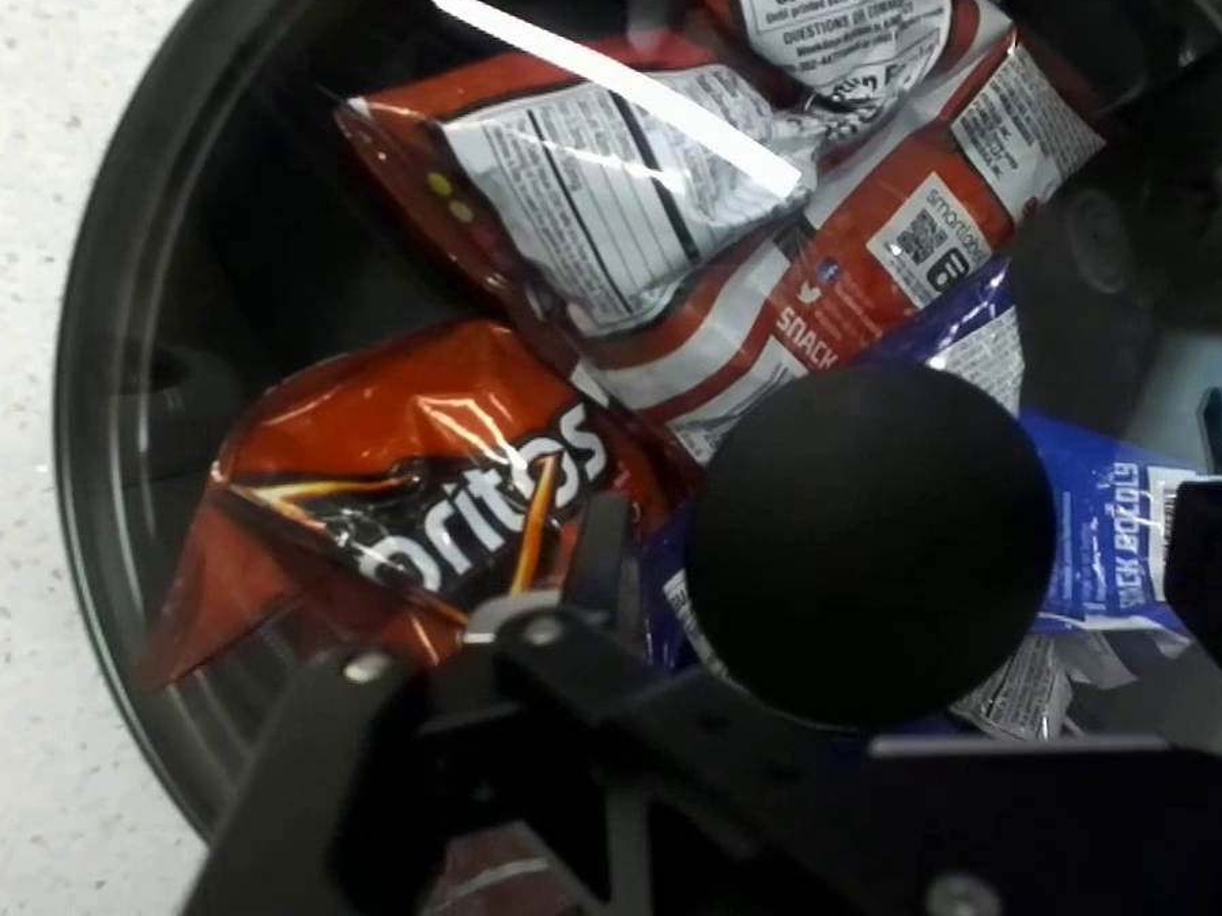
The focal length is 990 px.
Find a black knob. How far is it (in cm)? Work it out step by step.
Pixel: (871, 550)
Endpoints: (685, 546), (1055, 546)
Span in the image = 1055 - 685 = 370 px
Actual span ~ 5.6 cm
Depth = focal length * actual span / span in the image = 990 * 5.6 / 370 = 15.0 cm
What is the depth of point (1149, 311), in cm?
26.8
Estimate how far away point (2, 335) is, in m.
0.244
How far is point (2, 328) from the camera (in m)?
0.244
